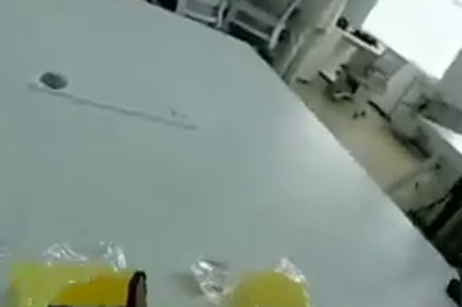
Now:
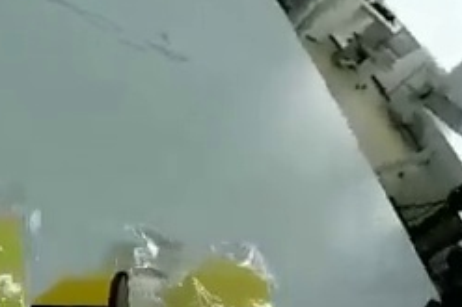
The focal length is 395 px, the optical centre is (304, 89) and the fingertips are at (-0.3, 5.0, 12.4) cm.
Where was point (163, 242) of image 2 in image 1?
[215, 263]
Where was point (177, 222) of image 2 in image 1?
[222, 250]
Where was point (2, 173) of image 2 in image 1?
[87, 233]
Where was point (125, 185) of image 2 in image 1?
[178, 228]
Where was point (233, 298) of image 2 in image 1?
[276, 298]
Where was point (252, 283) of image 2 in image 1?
[288, 285]
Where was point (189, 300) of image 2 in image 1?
[242, 304]
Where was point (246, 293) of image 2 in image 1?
[286, 293]
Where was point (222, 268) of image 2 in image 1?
[262, 276]
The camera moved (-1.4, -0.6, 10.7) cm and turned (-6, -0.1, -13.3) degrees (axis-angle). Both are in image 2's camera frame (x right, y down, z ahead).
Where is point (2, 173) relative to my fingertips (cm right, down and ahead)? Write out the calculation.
In image 1: (87, 233)
Lens distortion: too large to triangulate
Estimated depth ≈ 21.2 cm
Right of the camera ≈ -21.1 cm
Down from the camera ≈ 5.9 cm
Offset = (right, down, depth) - fingertips = (-21.1, 5.9, 21.2) - (-0.3, 5.0, 12.4) = (-20.8, 0.9, 8.8) cm
Between the fingers? no
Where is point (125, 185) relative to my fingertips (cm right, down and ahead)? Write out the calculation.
In image 1: (178, 228)
Lens distortion: too large to triangulate
Estimated depth ≈ 30.4 cm
Right of the camera ≈ -15.2 cm
Down from the camera ≈ 8.1 cm
Offset = (right, down, depth) - fingertips = (-15.2, 8.1, 30.4) - (-0.3, 5.0, 12.4) = (-14.9, 3.1, 18.0) cm
Between the fingers? no
